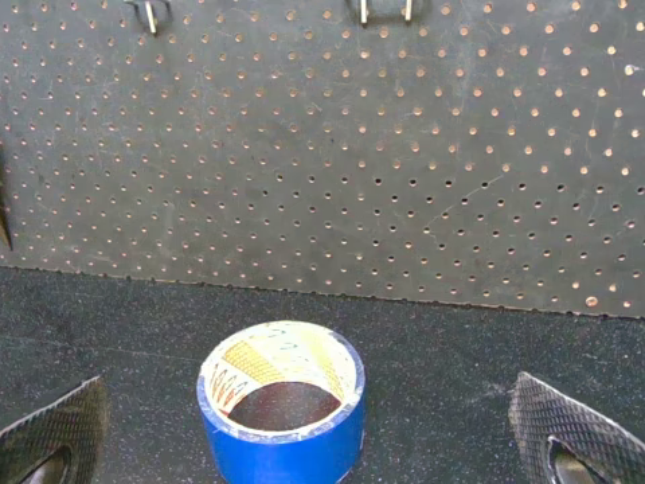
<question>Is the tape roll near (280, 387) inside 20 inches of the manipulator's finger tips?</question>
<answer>Yes.</answer>
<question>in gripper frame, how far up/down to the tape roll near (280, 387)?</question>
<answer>Down: 6.0 inches.</answer>
